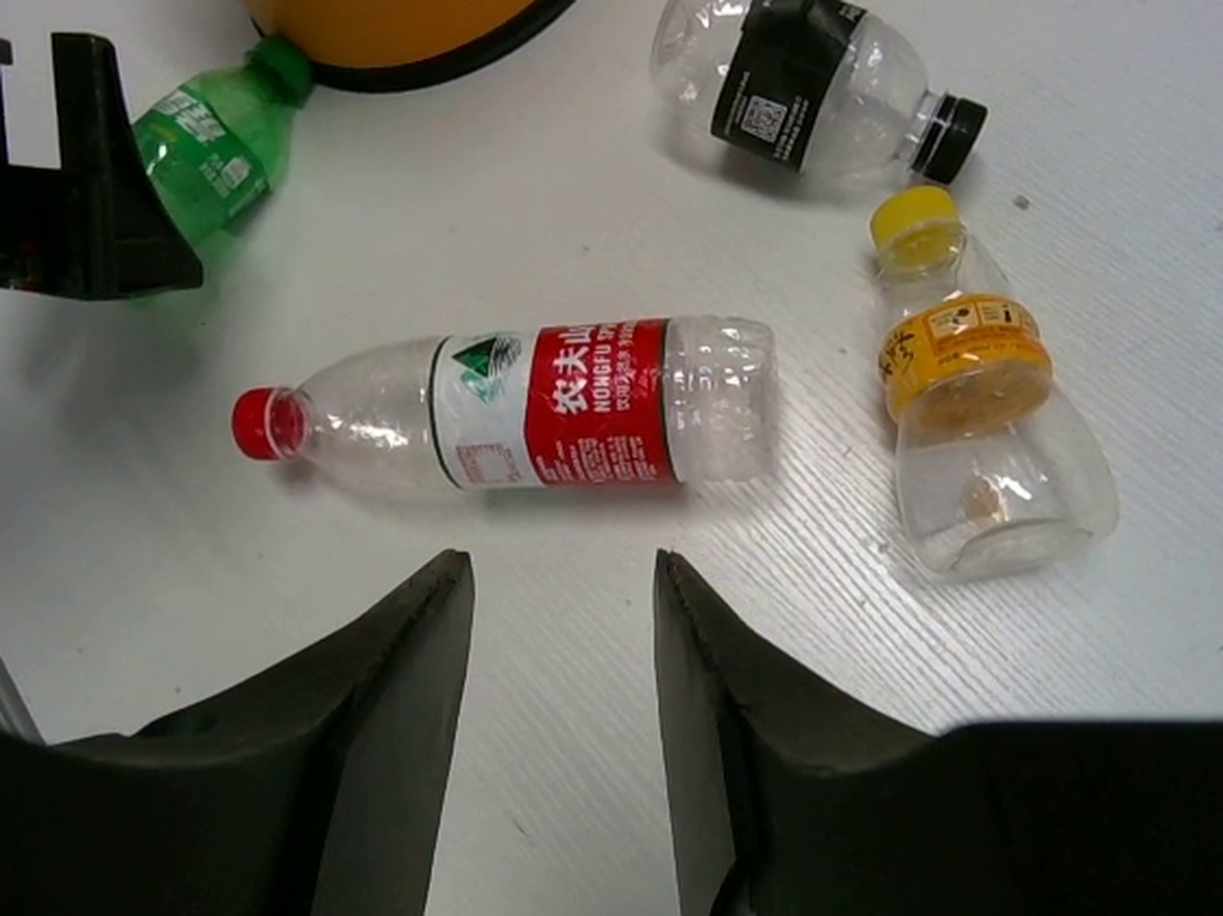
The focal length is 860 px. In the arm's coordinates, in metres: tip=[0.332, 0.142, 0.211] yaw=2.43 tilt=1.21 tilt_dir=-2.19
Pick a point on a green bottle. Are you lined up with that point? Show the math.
Green bottle: pixel (212, 142)
Where the gripper would land if it went straight down: (699, 674)
Error right in the image ≈ -0.225 m
Error up in the image ≈ 0.253 m
Image right, in the arm's axes = (cos(yaw), sin(yaw)) = (cos(2.43), sin(2.43)) = (-0.757, 0.653)
Image up, in the arm's axes = (-sin(yaw), cos(yaw)) = (-0.653, -0.757)
Move = error right × image right + error up × image up = -0.225 × (-0.757, 0.653) + 0.253 × (-0.653, -0.757) = (0.005, -0.338) m
Target = tip + move = (0.332, 0.142) + (0.005, -0.338) = (0.337, -0.196) m
Distance to move = √(0.005² + (-0.338)²) = 0.338 m
Lined up (within 0.02 m)? 0.338 ≥ 0.02, so no
